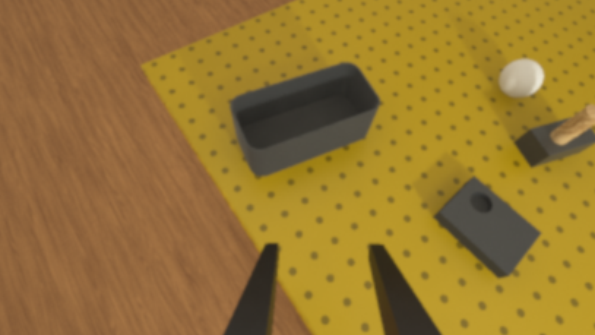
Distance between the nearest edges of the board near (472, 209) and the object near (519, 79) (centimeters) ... 13
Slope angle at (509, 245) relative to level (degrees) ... 0
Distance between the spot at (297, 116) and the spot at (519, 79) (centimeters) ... 25
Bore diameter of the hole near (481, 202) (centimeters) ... 2
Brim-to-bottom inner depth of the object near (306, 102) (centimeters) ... 5
